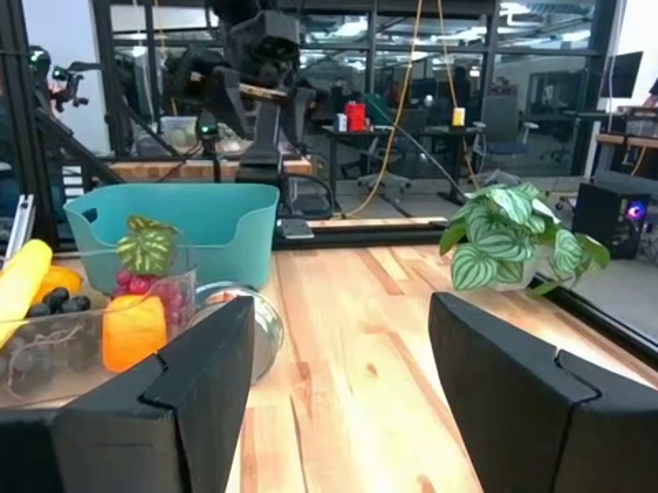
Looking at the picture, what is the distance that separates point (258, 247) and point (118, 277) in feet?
0.61

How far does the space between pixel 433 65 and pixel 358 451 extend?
4.63 meters

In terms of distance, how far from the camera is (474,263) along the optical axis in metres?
0.56

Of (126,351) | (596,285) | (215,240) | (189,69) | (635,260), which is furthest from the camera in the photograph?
(635,260)

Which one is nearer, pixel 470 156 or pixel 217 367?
pixel 217 367

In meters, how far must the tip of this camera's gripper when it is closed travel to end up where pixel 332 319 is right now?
0.44

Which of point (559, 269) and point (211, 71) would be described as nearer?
point (211, 71)

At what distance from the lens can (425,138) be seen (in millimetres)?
4370

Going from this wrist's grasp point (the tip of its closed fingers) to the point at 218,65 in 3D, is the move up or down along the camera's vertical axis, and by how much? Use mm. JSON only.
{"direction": "up", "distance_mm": 221}

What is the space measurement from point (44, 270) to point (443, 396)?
40.8cm

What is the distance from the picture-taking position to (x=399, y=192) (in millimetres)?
4553

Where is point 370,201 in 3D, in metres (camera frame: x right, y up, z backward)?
(0.393, 0.425, -4.296)

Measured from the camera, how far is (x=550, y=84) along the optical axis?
4.47 m

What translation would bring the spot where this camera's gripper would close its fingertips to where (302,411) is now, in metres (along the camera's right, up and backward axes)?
(-0.028, -0.122, -0.271)

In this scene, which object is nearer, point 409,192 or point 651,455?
point 651,455

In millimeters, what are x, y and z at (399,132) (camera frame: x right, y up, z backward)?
(619, 1011, -3984)

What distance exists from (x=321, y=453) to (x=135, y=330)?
0.656 ft

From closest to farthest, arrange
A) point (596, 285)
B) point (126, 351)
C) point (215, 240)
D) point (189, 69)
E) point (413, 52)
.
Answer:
point (126, 351) → point (189, 69) → point (215, 240) → point (596, 285) → point (413, 52)

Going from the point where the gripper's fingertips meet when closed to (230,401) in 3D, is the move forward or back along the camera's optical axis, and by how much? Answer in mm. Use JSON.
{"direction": "back", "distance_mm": 26}

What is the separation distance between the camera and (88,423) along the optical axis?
39mm

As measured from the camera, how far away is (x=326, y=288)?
0.63 meters

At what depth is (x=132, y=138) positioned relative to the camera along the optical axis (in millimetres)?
1906

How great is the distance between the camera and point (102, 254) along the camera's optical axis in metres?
0.55

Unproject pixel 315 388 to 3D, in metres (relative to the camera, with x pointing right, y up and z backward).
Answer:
(-0.012, -0.130, -0.411)

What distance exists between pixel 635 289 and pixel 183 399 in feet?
11.11

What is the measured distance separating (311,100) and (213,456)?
535mm

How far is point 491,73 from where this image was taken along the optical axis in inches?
174.48
